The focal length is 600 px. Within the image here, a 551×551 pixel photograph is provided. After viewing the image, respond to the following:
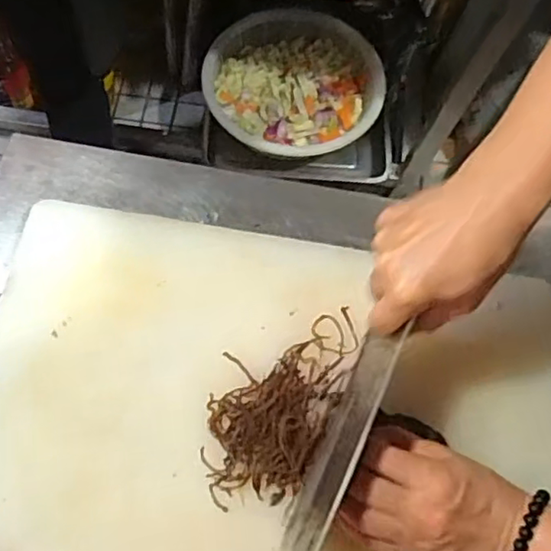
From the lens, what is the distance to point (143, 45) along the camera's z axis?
55.43 inches

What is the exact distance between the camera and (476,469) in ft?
1.403

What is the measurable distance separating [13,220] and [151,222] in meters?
0.135

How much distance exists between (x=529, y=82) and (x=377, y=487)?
0.850 ft

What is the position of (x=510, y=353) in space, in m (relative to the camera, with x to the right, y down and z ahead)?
(0.175, 0.058, 0.518)

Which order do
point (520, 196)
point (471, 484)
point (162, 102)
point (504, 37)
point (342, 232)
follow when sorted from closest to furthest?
point (520, 196), point (471, 484), point (342, 232), point (504, 37), point (162, 102)

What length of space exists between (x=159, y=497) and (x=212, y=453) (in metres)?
0.049

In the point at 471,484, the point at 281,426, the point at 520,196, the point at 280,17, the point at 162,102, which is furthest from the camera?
the point at 162,102

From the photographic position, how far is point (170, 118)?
5.044 feet

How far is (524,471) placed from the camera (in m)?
0.501

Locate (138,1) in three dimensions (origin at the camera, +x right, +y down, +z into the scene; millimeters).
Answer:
(-312, -627, 1305)

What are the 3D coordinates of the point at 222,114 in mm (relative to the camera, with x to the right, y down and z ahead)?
(-115, -343, 1258)

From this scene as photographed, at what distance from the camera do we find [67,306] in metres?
0.483

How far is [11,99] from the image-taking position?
52.05 inches

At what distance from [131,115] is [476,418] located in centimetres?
123.7

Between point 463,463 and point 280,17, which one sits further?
point 280,17

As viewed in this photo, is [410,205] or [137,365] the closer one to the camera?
[410,205]

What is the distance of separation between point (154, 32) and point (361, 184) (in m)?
0.610

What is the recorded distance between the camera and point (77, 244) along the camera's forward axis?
50.0cm

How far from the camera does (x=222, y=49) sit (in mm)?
1291

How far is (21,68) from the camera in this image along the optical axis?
4.211ft

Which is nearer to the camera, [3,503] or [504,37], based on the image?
[3,503]

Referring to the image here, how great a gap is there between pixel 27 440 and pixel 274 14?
1170 millimetres
